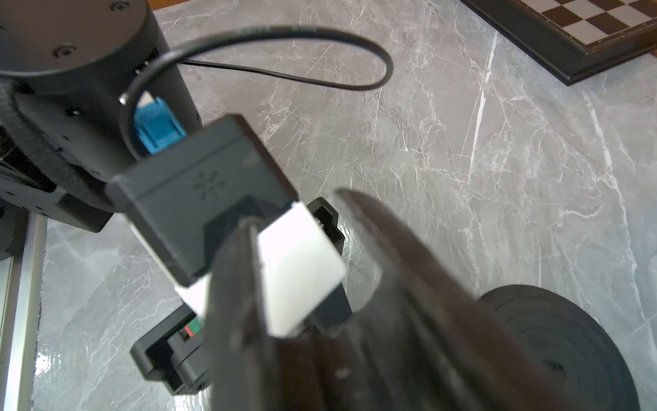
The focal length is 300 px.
The spot at <28, 180> nearer to the lens than the spot at <264, 6>? Yes or no?

Yes

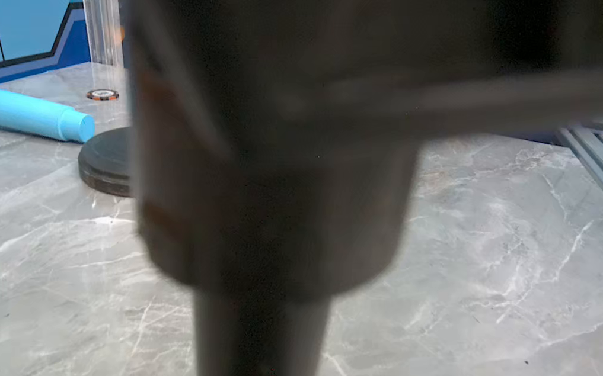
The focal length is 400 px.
The spot at <502, 282> nearer to the lens than the spot at <516, 200>? Yes or no?

Yes

